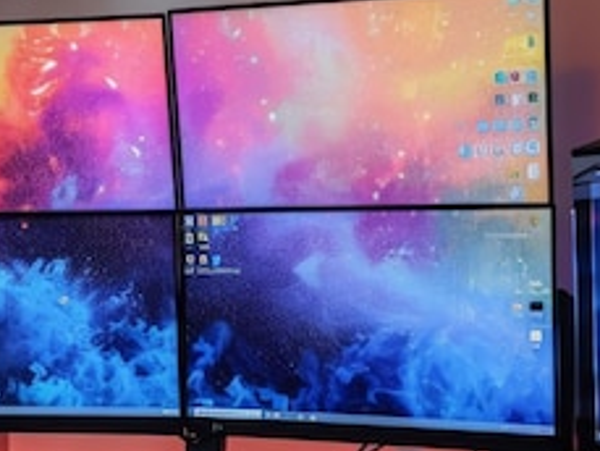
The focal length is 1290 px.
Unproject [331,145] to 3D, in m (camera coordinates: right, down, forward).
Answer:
(0.04, -0.11, 1.87)

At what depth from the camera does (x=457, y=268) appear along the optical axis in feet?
5.60

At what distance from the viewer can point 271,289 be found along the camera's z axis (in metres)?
1.79

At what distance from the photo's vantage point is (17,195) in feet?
6.44

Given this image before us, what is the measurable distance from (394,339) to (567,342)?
222mm

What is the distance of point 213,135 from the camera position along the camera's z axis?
1.91 meters

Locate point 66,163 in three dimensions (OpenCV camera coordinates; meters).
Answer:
(-0.36, -0.09, 1.96)

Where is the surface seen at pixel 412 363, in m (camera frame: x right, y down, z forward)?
(0.15, 0.18, 1.73)

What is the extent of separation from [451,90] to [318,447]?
66 cm

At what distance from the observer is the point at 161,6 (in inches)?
88.0

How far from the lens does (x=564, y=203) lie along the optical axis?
1965 mm

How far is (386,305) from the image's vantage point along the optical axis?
1735 mm

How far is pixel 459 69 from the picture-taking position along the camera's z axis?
5.85 feet

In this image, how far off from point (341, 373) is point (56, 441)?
2.38 feet

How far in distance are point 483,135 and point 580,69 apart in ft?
0.91

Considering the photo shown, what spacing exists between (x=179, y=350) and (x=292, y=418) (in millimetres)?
194

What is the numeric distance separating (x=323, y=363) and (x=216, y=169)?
349mm

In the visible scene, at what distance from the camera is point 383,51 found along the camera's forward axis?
5.97 ft
